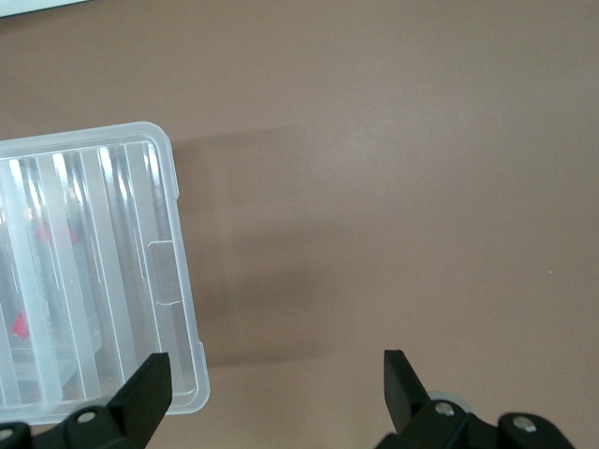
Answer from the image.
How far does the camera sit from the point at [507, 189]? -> About 61 cm
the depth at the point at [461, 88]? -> About 59 cm
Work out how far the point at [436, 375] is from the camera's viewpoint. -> About 66 cm
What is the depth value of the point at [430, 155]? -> About 61 cm
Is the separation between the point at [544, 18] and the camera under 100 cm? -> Yes
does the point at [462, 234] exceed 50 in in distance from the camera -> No
